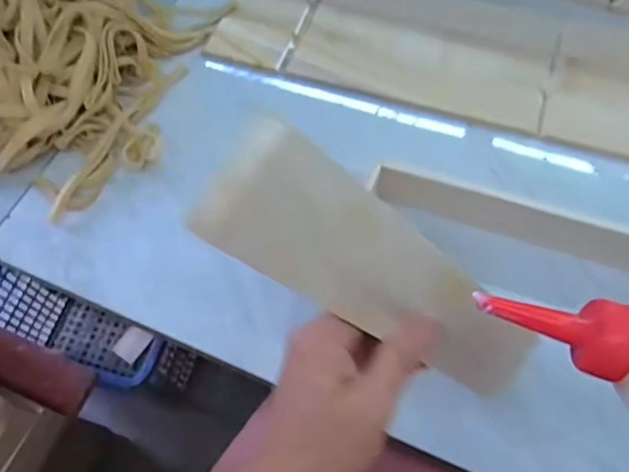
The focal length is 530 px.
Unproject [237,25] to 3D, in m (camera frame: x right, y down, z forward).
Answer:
(-0.090, -0.244, 0.610)

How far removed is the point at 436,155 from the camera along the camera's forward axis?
53.9 centimetres

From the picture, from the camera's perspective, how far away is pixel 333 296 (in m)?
0.256

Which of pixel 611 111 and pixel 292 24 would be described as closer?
pixel 611 111

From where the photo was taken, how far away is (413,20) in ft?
1.947

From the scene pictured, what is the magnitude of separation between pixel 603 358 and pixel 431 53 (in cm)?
45.4

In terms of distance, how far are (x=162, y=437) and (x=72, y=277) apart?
0.689m

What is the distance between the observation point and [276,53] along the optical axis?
0.591 m

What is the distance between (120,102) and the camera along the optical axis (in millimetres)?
559

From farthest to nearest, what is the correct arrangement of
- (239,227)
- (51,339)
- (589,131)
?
(51,339)
(589,131)
(239,227)

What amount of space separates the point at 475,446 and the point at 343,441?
20.0cm

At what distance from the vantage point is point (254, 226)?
0.709 ft

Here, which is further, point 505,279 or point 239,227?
point 505,279

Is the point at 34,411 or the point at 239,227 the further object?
the point at 34,411

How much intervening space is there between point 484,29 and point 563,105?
4.86 inches

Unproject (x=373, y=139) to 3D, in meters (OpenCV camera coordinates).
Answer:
(0.062, -0.102, 0.555)

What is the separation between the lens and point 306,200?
22.2 centimetres

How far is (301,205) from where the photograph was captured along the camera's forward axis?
222 mm

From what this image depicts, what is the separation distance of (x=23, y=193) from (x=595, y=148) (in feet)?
1.891

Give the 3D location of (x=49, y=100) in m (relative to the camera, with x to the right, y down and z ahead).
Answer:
(-0.264, -0.136, 0.526)

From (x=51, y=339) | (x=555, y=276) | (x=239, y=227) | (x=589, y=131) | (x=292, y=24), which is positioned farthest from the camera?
(x=51, y=339)

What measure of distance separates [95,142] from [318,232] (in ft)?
1.285

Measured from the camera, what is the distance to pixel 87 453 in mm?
979
